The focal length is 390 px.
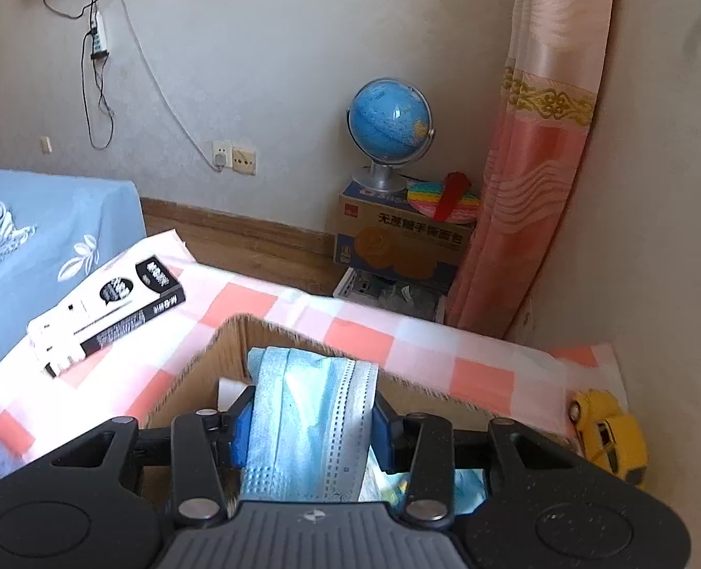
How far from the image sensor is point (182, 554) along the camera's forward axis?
1.62 inches

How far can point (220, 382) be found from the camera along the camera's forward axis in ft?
0.759

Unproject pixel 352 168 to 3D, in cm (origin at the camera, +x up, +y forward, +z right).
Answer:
(34.9, 113.0, 1.0)

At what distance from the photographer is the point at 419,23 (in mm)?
821

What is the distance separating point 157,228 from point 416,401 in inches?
57.38

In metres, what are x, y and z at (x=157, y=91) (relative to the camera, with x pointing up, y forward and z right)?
(0.692, 1.109, -0.654)

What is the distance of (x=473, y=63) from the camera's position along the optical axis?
0.849 metres

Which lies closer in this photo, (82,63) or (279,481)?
(279,481)

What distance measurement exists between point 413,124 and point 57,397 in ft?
2.773

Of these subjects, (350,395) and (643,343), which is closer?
(350,395)

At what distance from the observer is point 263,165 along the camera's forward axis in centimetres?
120.4

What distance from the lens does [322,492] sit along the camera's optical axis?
10.8cm

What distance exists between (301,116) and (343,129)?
13.4 centimetres

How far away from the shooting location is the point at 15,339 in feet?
1.660

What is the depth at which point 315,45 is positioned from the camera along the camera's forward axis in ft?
3.032

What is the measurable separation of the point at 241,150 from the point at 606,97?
106.5 centimetres

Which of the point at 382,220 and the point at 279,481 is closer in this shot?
the point at 279,481

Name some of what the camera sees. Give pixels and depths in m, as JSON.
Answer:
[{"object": "blue face mask", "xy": [312, 419], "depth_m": 0.116}]
